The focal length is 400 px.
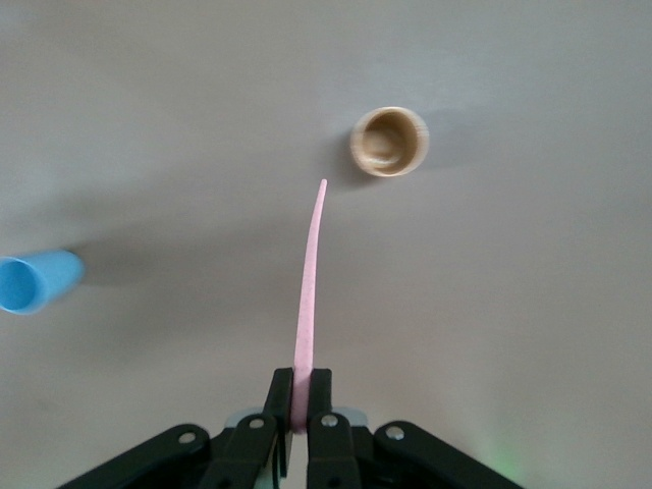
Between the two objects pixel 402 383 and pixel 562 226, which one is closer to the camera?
pixel 562 226

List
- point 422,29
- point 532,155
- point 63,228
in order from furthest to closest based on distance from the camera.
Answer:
point 63,228 > point 532,155 > point 422,29

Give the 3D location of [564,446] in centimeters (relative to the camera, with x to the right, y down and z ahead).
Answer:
(41.8, 35.4, 68.9)

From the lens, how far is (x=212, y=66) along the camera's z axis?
0.56m

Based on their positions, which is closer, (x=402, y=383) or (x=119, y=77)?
(x=119, y=77)

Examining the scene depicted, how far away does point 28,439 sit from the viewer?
2.306 feet

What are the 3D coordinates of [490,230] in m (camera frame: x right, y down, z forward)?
(0.249, -0.024, 0.603)

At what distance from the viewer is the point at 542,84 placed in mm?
553

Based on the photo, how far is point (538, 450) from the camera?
2.269ft

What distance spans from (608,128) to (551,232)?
0.17m

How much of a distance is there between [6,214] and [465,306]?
0.74 meters

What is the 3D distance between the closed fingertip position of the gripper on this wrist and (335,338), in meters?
0.49

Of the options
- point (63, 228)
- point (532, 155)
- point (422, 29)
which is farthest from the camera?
point (63, 228)

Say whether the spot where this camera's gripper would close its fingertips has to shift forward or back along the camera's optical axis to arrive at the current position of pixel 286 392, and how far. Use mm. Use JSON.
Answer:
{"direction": "back", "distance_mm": 25}

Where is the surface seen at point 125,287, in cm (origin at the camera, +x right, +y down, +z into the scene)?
(-32.8, 6.7, 63.4)

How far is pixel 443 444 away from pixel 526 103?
58.0 cm

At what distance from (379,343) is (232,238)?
0.29m

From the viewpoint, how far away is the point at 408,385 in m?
0.67

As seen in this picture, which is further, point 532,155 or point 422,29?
point 532,155

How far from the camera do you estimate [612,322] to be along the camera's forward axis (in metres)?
0.63

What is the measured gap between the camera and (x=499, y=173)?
22.95 inches

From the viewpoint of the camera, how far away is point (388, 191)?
0.59 metres

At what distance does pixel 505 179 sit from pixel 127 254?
1.948 ft

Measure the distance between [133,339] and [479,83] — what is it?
2.202ft

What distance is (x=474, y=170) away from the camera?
58.2 cm

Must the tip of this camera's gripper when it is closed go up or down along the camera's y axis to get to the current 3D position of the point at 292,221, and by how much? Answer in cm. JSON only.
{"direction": "up", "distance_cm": 9.7}

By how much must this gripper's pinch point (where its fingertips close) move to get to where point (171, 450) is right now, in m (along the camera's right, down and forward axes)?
(-0.030, -0.006, -0.061)
